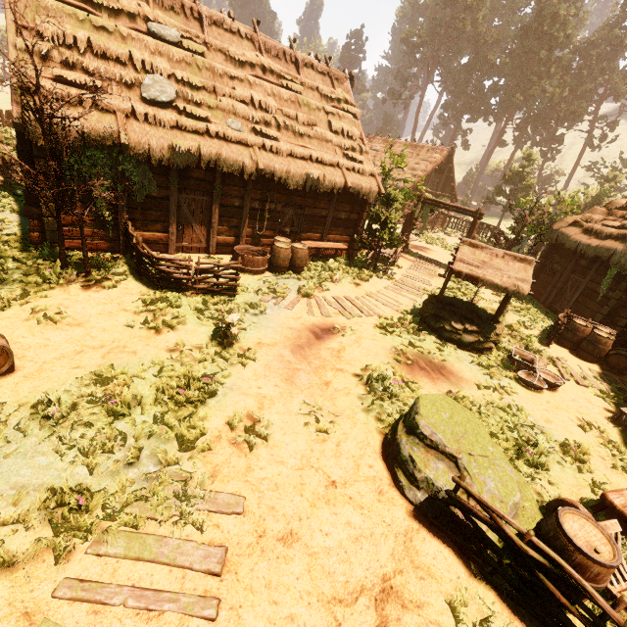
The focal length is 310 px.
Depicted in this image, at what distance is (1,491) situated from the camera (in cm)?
353

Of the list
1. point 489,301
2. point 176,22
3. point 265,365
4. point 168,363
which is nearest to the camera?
point 168,363

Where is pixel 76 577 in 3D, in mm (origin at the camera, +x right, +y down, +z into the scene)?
(-2406, 2684, 3188)

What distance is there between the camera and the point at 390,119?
61.3 m

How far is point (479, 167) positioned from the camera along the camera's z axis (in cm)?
6028

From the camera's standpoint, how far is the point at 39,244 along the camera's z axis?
8938 millimetres

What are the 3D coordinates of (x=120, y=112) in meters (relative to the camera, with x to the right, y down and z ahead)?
(-5.23, -5.47, 8.52)

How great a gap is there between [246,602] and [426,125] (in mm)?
86849

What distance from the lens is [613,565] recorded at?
339 centimetres

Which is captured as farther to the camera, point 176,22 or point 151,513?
point 176,22

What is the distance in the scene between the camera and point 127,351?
20.3 feet

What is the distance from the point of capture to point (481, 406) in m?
7.27

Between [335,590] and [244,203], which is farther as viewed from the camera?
[244,203]

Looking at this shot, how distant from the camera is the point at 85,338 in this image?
6.38 m

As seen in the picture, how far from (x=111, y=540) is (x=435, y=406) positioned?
4743mm

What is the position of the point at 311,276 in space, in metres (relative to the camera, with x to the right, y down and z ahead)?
(-0.09, -1.41, 12.03)

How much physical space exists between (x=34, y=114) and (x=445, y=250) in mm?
23897

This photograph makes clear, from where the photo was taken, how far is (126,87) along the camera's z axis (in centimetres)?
891

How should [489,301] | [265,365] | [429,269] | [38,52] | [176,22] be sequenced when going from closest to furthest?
[265,365] → [38,52] → [176,22] → [489,301] → [429,269]

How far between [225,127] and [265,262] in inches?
179

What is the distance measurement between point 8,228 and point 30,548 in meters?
10.5

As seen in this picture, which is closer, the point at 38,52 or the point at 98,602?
the point at 98,602

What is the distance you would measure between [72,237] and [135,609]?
9674mm
